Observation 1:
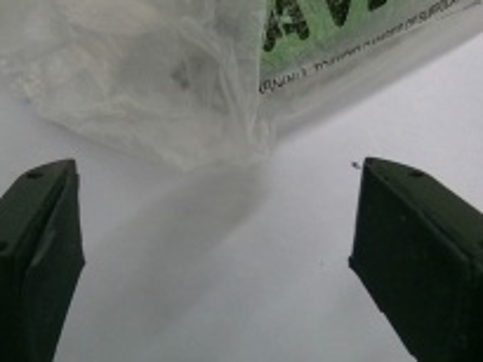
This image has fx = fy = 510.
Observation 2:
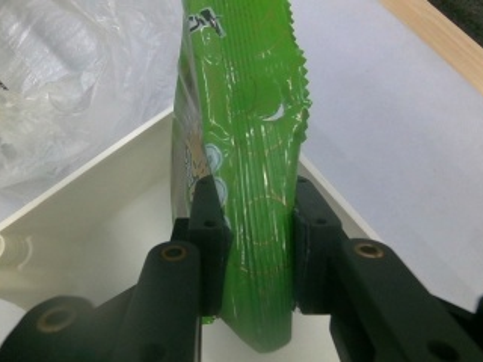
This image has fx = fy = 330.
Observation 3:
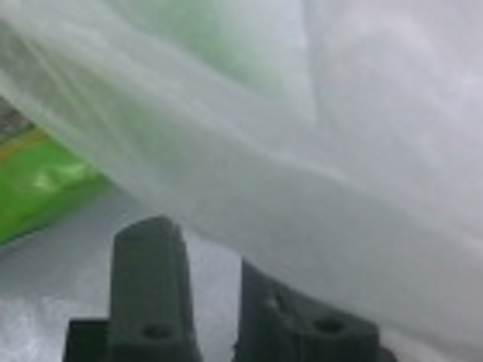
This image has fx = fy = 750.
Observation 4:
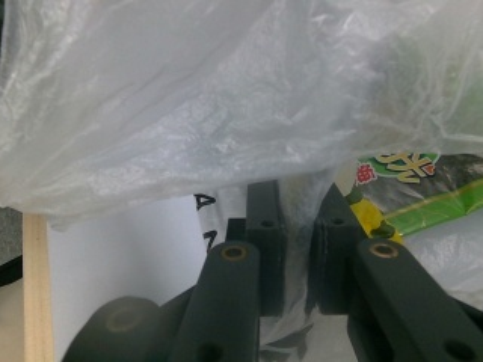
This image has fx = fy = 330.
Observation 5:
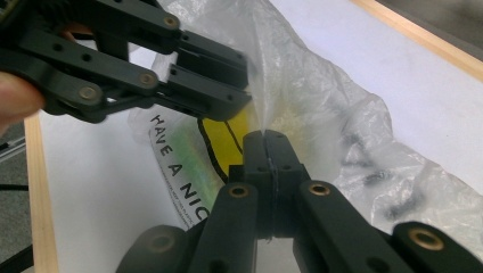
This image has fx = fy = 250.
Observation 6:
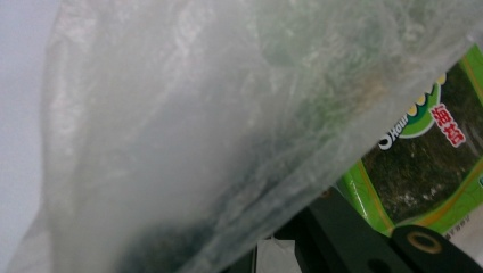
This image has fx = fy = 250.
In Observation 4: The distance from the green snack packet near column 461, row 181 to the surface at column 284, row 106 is 0.107 metres.
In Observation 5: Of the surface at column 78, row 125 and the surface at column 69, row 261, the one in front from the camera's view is the surface at column 69, row 261.
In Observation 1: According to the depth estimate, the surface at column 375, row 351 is 0.142 metres from the camera.
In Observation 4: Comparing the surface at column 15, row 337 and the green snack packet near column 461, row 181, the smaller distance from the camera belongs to the green snack packet near column 461, row 181.
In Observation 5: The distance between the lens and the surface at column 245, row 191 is 0.071 metres.
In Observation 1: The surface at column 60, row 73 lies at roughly 0.145 metres from the camera.
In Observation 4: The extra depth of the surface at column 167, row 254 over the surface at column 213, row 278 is 0.132 metres.
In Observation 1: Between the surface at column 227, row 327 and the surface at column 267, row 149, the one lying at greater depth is the surface at column 267, row 149.
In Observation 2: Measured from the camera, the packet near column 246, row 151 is 0.091 metres away.
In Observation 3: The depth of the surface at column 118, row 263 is 0.087 metres.
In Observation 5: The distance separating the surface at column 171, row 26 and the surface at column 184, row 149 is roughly 0.148 metres.
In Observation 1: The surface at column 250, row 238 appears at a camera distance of 0.147 metres.
